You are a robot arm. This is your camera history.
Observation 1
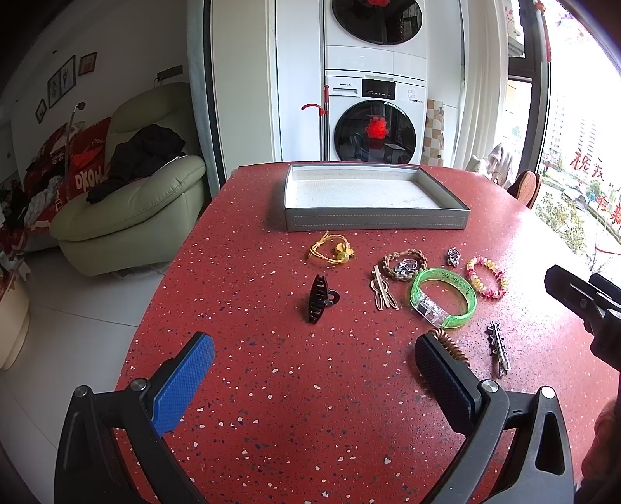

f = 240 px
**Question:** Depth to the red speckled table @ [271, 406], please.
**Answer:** ~16 centimeters

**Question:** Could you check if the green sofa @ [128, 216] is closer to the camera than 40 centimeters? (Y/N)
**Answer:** N

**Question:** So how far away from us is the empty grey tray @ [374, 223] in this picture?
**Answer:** ~33 centimeters

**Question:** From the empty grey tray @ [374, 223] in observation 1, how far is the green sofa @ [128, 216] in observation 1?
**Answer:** ~102 centimeters

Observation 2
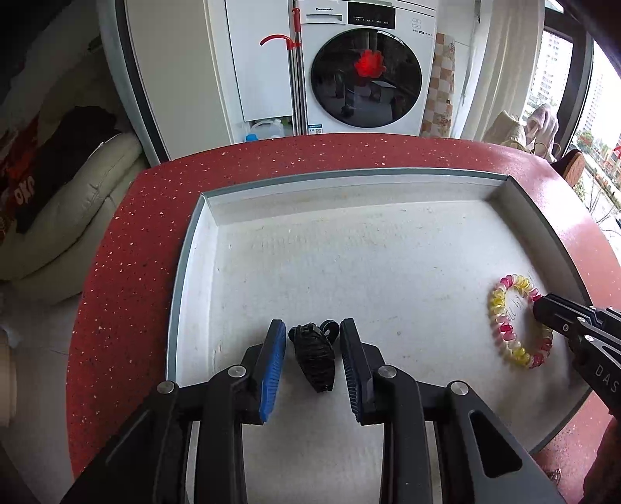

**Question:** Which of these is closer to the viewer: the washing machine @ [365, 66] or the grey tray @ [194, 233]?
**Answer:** the grey tray

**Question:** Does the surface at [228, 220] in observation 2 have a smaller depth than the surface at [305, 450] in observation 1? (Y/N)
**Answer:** N

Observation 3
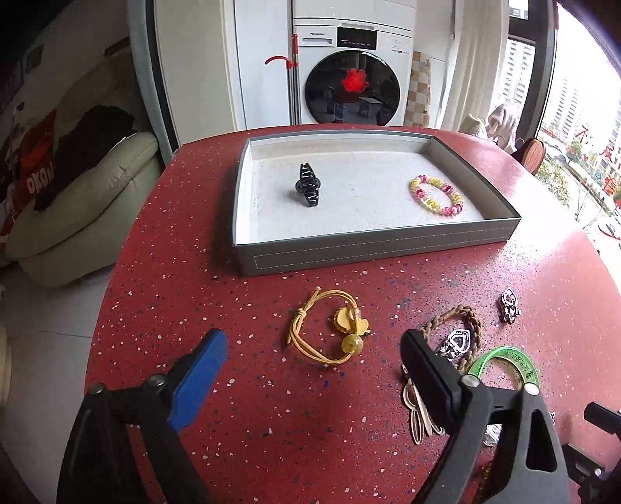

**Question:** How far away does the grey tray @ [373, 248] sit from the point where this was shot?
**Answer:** ~18 centimeters

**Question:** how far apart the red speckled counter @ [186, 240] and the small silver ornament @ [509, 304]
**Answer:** ~31 centimeters

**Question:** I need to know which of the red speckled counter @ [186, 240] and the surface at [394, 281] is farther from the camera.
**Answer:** the red speckled counter @ [186, 240]

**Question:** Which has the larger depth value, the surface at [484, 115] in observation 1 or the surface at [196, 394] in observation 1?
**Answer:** the surface at [484, 115] in observation 1

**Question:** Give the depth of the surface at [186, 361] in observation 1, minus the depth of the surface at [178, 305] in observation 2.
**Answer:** -3 centimeters

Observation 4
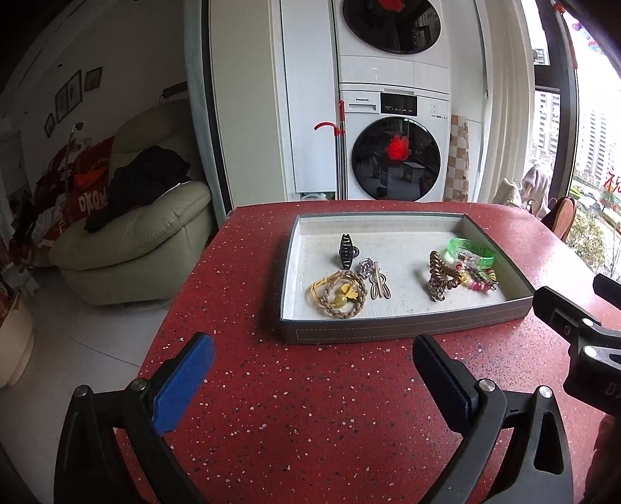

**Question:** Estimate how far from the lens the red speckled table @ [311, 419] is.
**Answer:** ~16 centimeters

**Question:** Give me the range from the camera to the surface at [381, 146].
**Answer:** ~110 centimeters

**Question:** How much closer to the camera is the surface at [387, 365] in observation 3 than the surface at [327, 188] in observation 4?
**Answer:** 116 centimeters

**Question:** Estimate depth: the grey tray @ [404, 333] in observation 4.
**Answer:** ~21 centimeters

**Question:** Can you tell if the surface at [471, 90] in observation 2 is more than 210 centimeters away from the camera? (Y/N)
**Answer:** N

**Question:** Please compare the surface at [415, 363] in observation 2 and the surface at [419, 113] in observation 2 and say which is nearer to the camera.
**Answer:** the surface at [415, 363] in observation 2

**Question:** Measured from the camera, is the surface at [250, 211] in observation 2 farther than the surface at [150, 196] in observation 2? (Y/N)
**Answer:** N

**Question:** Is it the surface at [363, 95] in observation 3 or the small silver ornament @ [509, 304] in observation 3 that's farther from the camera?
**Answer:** the surface at [363, 95] in observation 3

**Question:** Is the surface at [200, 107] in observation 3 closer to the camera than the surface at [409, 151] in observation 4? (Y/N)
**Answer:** Y

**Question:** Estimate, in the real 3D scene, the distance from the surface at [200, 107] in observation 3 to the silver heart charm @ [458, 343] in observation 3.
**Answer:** ~103 centimeters

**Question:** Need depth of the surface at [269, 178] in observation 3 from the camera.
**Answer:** ~28 centimeters

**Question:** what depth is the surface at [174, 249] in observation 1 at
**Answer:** ~97 centimeters

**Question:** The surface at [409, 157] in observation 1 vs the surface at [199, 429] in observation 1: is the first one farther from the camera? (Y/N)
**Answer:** Y

